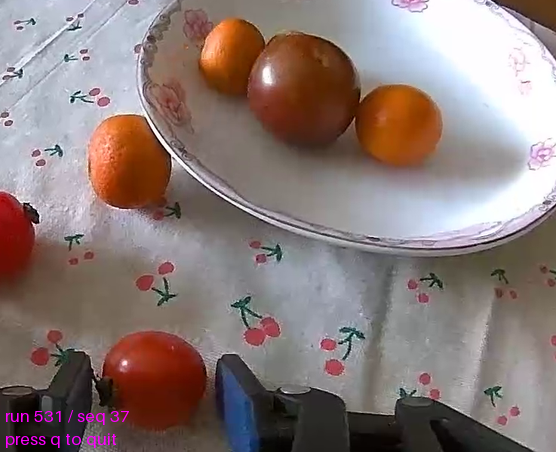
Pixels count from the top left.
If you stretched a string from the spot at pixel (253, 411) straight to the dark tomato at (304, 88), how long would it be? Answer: 12.1 cm
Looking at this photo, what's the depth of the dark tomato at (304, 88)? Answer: 19.4 cm
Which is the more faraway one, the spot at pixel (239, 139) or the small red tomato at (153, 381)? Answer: the spot at pixel (239, 139)
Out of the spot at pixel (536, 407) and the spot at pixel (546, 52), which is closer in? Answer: the spot at pixel (536, 407)
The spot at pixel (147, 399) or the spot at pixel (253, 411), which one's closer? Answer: the spot at pixel (253, 411)
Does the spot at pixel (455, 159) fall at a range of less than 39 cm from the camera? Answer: yes
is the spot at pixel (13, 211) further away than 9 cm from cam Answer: yes
